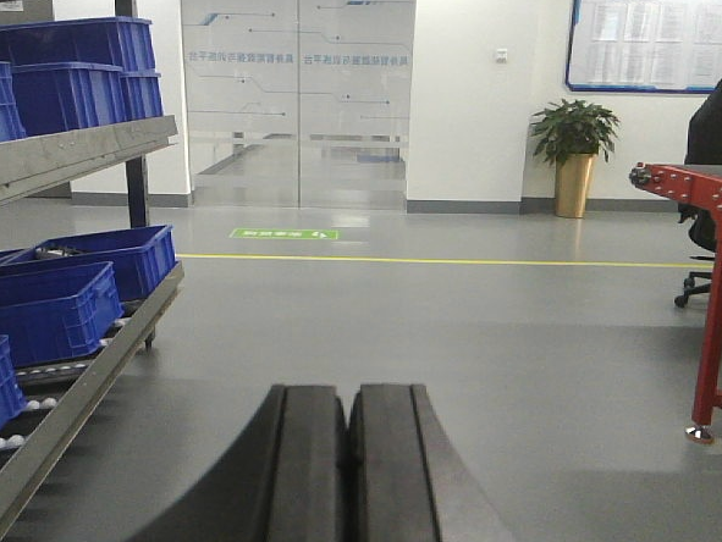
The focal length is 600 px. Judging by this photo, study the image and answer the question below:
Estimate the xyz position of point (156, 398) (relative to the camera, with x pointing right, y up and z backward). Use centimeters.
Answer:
(-69.1, -43.3, -202.6)

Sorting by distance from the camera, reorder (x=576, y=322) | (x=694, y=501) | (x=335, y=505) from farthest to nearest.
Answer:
(x=576, y=322) > (x=694, y=501) > (x=335, y=505)

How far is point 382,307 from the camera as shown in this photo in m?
2.878

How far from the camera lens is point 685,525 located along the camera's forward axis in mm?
1525

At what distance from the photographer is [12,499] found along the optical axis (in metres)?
1.025

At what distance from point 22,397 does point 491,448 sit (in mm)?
1266

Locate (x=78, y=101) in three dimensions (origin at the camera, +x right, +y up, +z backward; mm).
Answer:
(-650, 390, -1352)

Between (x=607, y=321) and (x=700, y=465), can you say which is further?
(x=607, y=321)

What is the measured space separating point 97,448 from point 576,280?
2548 mm

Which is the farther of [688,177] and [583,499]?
[688,177]

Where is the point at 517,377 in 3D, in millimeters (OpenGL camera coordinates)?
(575, -393, -2245)

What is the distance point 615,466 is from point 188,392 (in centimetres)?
135.6

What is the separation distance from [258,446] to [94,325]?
5.229 ft

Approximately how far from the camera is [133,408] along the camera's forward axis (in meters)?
1.963

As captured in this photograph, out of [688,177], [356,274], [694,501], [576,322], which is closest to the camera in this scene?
[694,501]

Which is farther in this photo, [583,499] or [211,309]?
[211,309]

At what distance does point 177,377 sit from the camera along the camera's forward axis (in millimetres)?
2160

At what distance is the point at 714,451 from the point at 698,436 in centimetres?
5.8

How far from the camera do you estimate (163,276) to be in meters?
1.999

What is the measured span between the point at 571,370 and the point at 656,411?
33.9cm

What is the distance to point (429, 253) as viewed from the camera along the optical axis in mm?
3781

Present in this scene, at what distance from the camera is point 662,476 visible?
1711mm

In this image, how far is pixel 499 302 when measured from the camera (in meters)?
2.970
